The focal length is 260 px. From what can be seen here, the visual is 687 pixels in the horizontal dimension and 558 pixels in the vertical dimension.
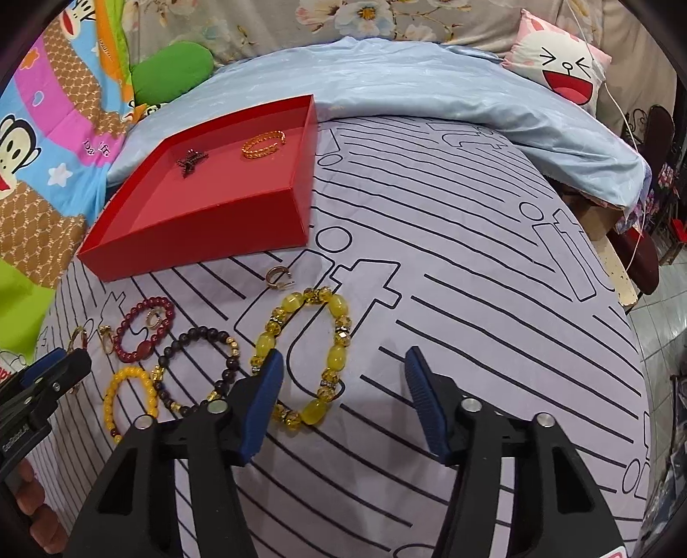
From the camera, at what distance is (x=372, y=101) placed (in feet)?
0.940

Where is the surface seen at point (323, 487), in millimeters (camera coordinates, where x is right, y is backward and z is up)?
(-11, -103, -97)

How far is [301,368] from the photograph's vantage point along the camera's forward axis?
140mm

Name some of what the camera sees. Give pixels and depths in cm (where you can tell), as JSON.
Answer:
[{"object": "light blue blanket", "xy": [429, 86], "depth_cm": 32.2}, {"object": "pink-white face pillow", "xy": [563, 64]}, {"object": "red tray", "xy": [206, 223], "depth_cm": 15.7}, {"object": "yellow stone bracelet", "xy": [335, 356]}, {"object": "small gold earring", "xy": [277, 277], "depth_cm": 17.5}]

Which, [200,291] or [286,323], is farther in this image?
[200,291]

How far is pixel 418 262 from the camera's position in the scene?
168 millimetres

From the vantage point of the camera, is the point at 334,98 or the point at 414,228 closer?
the point at 414,228

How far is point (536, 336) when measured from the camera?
0.129 m

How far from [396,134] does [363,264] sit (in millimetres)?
200

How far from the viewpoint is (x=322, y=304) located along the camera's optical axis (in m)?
0.160

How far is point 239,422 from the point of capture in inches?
2.76

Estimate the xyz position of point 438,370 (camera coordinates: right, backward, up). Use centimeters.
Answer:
(4.9, -12.9, -4.3)

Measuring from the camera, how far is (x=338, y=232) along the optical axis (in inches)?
7.51

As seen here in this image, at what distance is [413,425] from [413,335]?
0.050 metres

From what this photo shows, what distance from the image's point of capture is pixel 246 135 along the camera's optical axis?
1.024 feet

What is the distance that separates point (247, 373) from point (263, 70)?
0.796 metres

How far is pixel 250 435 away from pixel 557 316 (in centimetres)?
18.1
